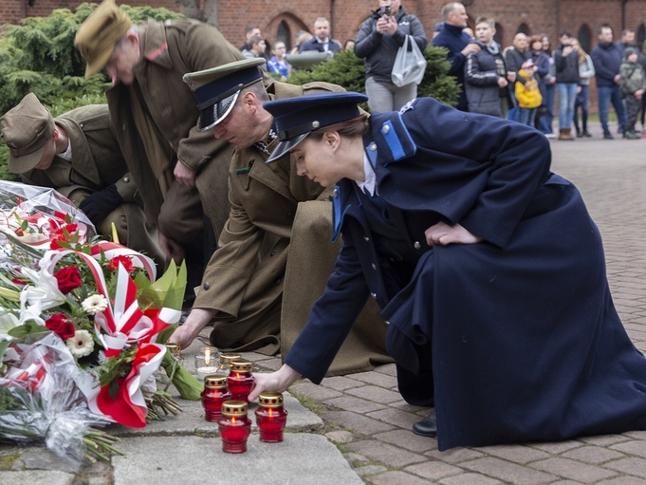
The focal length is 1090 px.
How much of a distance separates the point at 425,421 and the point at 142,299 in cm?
117

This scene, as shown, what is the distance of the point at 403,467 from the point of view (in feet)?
11.5

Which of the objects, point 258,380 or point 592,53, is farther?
point 592,53

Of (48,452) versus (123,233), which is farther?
(123,233)

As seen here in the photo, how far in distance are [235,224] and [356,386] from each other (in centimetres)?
114

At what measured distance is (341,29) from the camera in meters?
29.1

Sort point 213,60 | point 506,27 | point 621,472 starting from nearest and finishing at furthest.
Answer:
1. point 621,472
2. point 213,60
3. point 506,27

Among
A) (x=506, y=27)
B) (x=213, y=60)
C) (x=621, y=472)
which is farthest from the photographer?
(x=506, y=27)

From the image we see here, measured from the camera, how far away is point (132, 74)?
5.79 m

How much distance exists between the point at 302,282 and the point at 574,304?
5.23 ft

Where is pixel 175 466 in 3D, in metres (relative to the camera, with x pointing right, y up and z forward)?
(-0.46, -0.70, 3.41)

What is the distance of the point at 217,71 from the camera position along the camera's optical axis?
15.5ft

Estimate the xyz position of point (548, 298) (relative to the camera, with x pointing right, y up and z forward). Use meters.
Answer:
(0.76, -0.19, 3.65)

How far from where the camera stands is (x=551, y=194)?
372 centimetres

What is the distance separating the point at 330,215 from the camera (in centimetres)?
491

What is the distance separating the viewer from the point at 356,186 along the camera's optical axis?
3.82 m

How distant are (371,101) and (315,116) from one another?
747 centimetres

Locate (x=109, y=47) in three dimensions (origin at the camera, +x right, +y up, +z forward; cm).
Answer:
(-110, 100, 561)

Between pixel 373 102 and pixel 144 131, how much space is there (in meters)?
5.22

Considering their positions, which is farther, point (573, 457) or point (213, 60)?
point (213, 60)

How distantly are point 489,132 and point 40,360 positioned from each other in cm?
166

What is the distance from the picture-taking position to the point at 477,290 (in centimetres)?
355

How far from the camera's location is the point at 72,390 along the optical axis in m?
3.66
